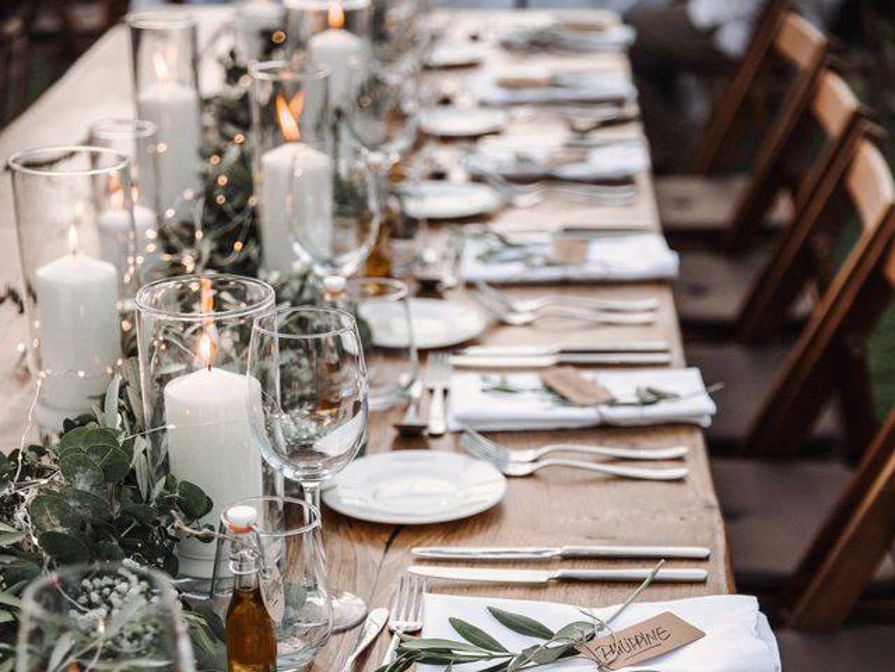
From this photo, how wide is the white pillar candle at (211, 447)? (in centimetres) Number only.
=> 6
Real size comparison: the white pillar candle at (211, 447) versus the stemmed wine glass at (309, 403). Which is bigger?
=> stemmed wine glass
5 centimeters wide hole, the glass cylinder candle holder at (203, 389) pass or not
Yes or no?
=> No
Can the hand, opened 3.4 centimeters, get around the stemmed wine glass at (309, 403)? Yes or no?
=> No
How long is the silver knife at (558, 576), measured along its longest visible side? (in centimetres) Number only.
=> 22
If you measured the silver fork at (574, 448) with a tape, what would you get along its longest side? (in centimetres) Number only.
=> 18
